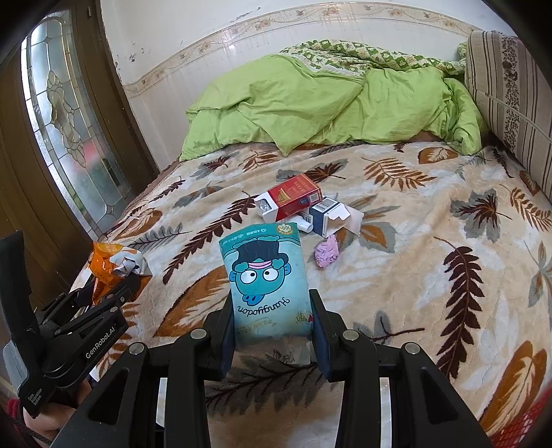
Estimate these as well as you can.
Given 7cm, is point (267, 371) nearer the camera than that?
No.

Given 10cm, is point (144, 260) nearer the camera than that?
No.

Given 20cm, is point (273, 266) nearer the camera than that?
Yes.

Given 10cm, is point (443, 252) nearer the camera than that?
No.

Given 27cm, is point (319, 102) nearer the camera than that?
No.

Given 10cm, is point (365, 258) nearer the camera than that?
No.

